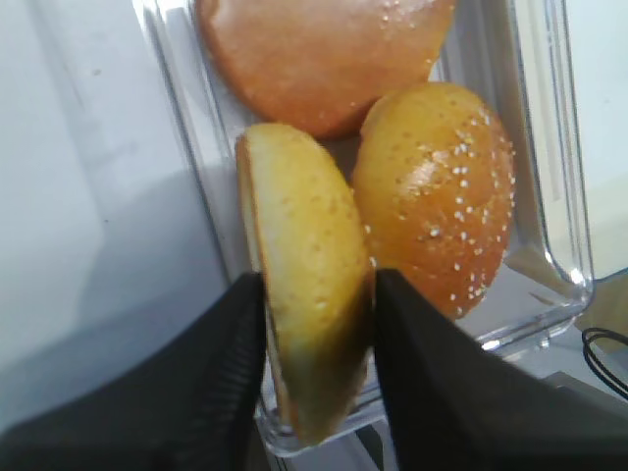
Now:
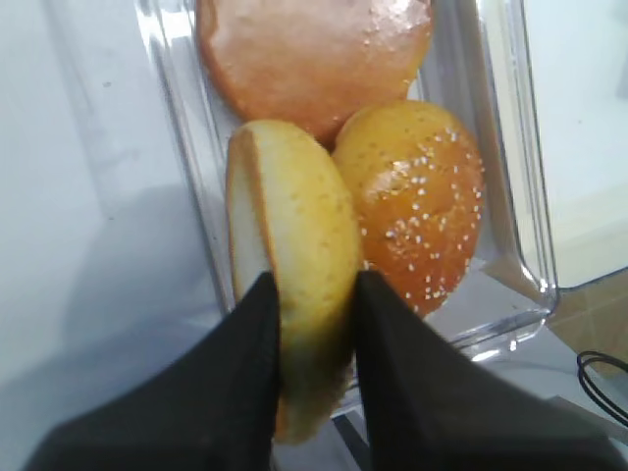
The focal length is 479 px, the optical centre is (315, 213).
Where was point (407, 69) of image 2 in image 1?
[430, 47]
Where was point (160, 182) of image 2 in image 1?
[161, 178]
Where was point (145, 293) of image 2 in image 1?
[150, 300]
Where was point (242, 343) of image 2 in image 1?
on the gripper
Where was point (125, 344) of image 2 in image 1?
[130, 355]
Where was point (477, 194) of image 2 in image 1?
[512, 180]
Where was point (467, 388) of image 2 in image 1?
on the gripper
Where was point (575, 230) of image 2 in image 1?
[600, 214]
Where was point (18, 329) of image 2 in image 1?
[12, 344]
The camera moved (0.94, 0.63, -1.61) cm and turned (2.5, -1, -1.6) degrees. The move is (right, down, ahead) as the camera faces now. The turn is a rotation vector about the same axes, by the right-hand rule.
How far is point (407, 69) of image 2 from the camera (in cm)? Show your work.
Match in image 1: (430, 47)
Lens distortion: small
With the camera's turn undone = (430, 47) rotated by (-2.5, 1, 1.6) degrees = (441, 73)
Shift in x = 441 − 407 = 34 px
Pixels from centre = 441 − 315 = 126 px
Depth = (focal length × move right − pixels from centre × move ahead) / shift = (479 × 0.94 − 126 × (-1.61)) / 34 = (450.26 − (-202.86)) / 34 = 653.12 / 34 = 19.2 cm
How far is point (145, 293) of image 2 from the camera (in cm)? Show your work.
Match in image 1: (150, 300)
Lens distortion: small
With the camera's turn undone = (150, 300) rotated by (-2.5, 1, 1.6) degrees = (155, 317)
Shift in y = 317 − 293 = 24 px
Pixels from centre = 317 − 213 = 104 px
Depth = (focal length × move down − pixels from centre × move ahead) / shift = (479 × 0.63 − 104 × (-1.61)) / 24 = (301.77 − (-167.44)) / 24 = 469.21 / 24 = 19.6 cm
